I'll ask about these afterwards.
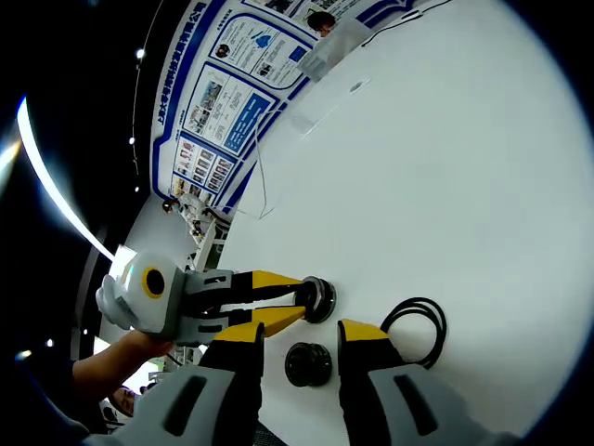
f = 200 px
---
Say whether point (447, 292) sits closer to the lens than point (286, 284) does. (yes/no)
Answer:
yes
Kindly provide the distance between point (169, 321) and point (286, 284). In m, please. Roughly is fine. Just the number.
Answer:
0.12
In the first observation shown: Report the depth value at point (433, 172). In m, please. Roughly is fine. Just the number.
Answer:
0.13
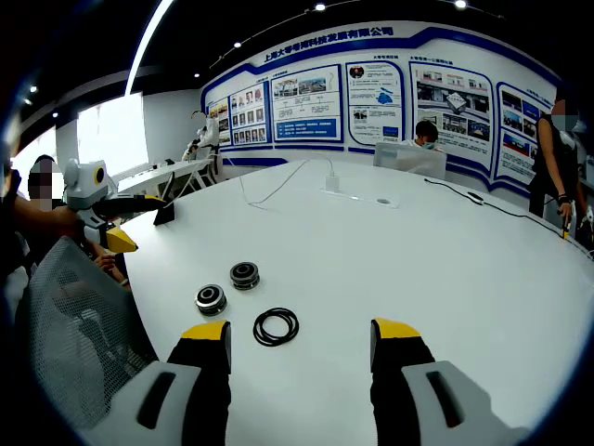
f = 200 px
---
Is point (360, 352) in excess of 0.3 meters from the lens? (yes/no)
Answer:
no
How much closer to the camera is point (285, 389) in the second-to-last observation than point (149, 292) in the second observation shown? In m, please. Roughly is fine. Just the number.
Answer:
0.08
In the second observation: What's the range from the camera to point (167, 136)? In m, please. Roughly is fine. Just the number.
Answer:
3.14
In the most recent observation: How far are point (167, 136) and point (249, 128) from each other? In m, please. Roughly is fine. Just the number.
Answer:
1.98
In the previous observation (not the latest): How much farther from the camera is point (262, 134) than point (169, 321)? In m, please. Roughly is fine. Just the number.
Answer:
2.22
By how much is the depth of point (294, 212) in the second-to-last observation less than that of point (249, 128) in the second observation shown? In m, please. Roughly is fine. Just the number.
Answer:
2.70
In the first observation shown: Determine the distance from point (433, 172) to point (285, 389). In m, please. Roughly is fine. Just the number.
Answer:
0.25
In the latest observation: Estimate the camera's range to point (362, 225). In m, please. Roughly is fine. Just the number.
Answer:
0.42
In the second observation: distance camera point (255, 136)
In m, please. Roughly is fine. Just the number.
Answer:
3.03
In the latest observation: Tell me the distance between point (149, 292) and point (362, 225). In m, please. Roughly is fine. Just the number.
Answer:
0.44
